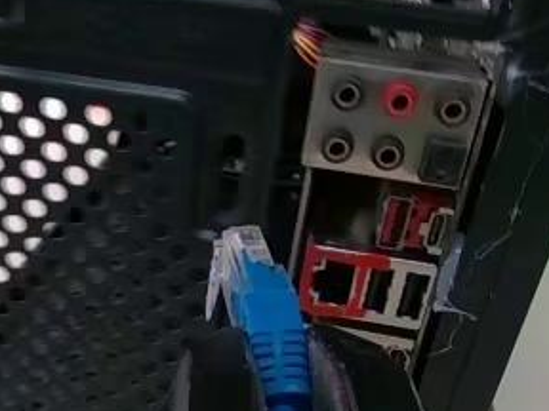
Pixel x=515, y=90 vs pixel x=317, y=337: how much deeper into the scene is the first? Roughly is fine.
Looks like 0.08 metres.
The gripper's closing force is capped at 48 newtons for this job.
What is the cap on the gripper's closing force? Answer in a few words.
48 newtons
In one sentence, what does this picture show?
It shows a blue network cable held up near the ports on the back of a black computer.
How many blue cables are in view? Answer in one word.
One
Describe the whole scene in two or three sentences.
A blue cable with a clear plastic plug is held near the back of a black computer case. To the right is a metal panel with round audio jacks and several rectangular ports, some of them framed in red. A black surface with many round holes fills the left side.
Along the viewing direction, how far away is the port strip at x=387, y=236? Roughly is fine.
0.19 metres from the camera.
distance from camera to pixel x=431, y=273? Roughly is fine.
0.19 metres.
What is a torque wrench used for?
It is used to tighten bolts or nuts to a chosen torque.
